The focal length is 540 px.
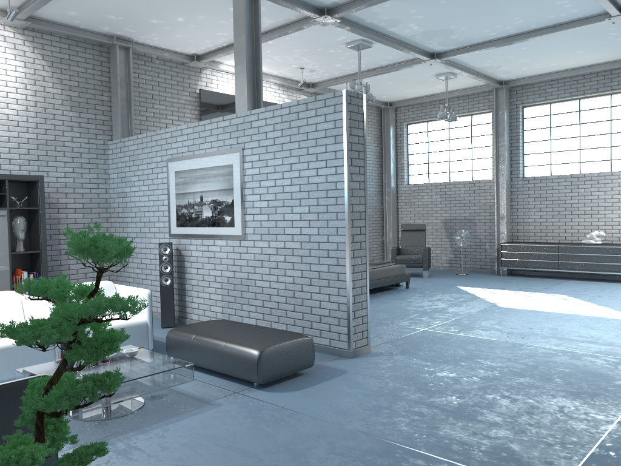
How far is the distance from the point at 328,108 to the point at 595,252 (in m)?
7.04

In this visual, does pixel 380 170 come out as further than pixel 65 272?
Yes

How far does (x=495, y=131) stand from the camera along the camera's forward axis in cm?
1118

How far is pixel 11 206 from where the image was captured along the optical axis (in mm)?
6807

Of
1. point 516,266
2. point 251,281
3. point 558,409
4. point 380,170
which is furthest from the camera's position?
point 380,170

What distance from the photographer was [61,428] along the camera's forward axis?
1.82 m

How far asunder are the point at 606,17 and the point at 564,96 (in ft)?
11.0

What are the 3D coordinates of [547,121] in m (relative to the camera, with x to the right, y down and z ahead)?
(4.82, -2.27, 10.95)

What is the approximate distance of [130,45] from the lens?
315 inches

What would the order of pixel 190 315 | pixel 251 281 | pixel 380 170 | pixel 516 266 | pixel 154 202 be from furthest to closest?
pixel 380 170, pixel 516 266, pixel 154 202, pixel 190 315, pixel 251 281

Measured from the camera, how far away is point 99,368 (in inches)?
151

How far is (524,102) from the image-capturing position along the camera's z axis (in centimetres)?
1104

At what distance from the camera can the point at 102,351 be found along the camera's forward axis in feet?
5.96

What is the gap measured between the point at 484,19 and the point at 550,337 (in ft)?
14.5

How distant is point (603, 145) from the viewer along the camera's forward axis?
10.3 metres

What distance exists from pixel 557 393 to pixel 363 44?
237 inches

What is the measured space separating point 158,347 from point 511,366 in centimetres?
348

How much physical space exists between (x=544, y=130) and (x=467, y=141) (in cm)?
169

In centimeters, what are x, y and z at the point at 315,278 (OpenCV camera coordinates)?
(5, 45, 530)

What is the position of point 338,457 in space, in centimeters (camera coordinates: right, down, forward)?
(16, 126, 301)

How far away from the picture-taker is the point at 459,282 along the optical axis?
1019 centimetres

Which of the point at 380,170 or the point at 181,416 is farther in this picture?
the point at 380,170
